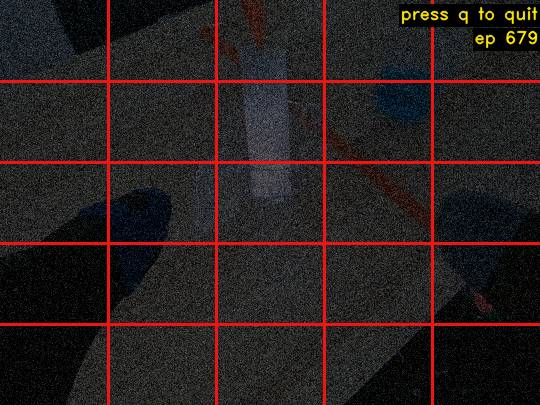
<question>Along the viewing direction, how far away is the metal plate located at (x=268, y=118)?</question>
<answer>Somewhere near 12 in.</answer>
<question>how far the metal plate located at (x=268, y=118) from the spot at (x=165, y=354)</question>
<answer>Somewhere around 9 in.</answer>
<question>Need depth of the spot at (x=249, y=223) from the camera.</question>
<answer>Around 14 in.</answer>
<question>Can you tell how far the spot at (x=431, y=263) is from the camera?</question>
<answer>Maybe 13 in.</answer>
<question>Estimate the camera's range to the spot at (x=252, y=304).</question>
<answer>About 12 in from the camera.</answer>
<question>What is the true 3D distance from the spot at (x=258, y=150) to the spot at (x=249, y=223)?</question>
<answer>My estimate is 3 in.</answer>
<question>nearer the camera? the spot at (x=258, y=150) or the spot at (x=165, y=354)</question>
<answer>That's the spot at (x=165, y=354).</answer>
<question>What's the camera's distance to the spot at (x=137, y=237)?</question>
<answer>Somewhere near 4 in.</answer>
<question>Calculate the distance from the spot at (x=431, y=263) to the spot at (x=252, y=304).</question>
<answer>About 7 in, straight-line.</answer>
